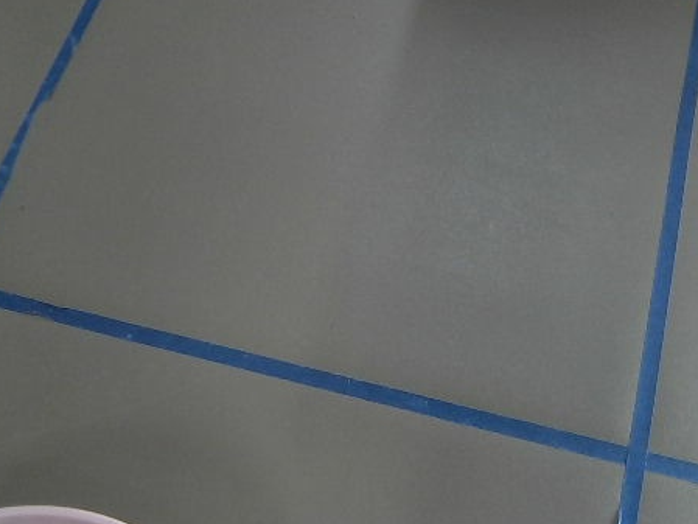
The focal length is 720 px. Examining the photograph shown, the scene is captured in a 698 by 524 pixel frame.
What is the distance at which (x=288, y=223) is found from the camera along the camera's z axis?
1.435ft

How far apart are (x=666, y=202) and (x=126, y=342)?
1.077ft

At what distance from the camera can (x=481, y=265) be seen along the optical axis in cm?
41.9

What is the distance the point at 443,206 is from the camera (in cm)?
43.5

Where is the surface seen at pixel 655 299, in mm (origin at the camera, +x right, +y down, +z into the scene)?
(177, 21, 404)

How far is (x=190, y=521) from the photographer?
0.38 meters

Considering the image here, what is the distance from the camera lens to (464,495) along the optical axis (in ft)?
1.22

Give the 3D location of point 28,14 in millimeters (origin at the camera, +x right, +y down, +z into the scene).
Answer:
(-214, -165, 510)

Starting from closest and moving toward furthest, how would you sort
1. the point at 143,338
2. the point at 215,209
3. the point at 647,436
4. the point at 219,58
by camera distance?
the point at 647,436, the point at 143,338, the point at 215,209, the point at 219,58

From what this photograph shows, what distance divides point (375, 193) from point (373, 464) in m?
0.16

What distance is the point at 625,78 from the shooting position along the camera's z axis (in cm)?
46.2

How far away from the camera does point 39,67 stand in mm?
493

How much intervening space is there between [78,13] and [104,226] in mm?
163

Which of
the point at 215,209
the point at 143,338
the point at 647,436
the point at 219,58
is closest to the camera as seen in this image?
the point at 647,436

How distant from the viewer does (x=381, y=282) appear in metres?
0.42

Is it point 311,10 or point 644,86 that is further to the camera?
point 311,10

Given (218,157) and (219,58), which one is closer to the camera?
(218,157)

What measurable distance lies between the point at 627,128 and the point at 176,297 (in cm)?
29.6

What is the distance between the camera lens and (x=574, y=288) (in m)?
0.41

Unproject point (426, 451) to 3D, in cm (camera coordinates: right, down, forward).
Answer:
(4.2, 10.2, 38.1)

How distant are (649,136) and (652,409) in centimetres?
17.5

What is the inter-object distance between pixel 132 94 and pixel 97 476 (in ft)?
0.79

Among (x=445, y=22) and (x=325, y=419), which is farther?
(x=445, y=22)
